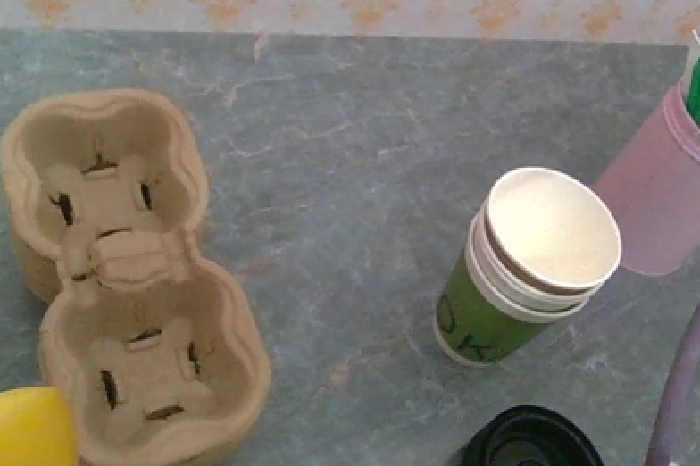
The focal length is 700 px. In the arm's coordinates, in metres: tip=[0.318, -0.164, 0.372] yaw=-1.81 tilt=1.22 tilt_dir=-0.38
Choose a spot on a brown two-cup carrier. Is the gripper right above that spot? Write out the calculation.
Brown two-cup carrier: pixel (129, 302)
Where the gripper would land: below the picture
Error right in the picture ≈ -0.066 m
Error up in the picture ≈ 0.161 m
Picture right, in the arm's axes = (cos(yaw), sin(yaw)) = (cos(-1.81), sin(-1.81)) = (-0.237, -0.972)
Picture up, in the arm's axes = (-sin(yaw), cos(yaw)) = (0.972, -0.237)
Move = error right · picture right + error up · picture up = -0.066 · (-0.237, -0.972) + 0.161 · (0.972, -0.237) = (0.172, 0.026) m
Goal = tip + move = (0.318, -0.164) + (0.172, 0.026) = (0.490, -0.138) m
Length of the move = √(0.172² + 0.026²) = 0.174 m
Lined up (within 0.02 m)? 0.174 ≥ 0.02, so no
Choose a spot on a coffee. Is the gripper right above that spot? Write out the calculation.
Coffee: pixel (506, 299)
Where the gripper would land: below the picture
Error right in the picture ≈ 0.145 m
Error up in the picture ≈ 0.186 m
Picture right, in the arm's axes = (cos(yaw), sin(yaw)) = (cos(-1.81), sin(-1.81)) = (-0.237, -0.972)
Picture up, in the arm's axes = (-sin(yaw), cos(yaw)) = (0.972, -0.237)
Move = error right · picture right + error up · picture up = 0.145 · (-0.237, -0.972) + 0.186 · (0.972, -0.237) = (0.146, -0.185) m
Goal = tip + move = (0.318, -0.164) + (0.146, -0.185) = (0.464, -0.349) m
Length of the move = √(0.146² + (-0.185)²) = 0.236 m
Lined up (within 0.02 m)? 0.236 ≥ 0.02, so no
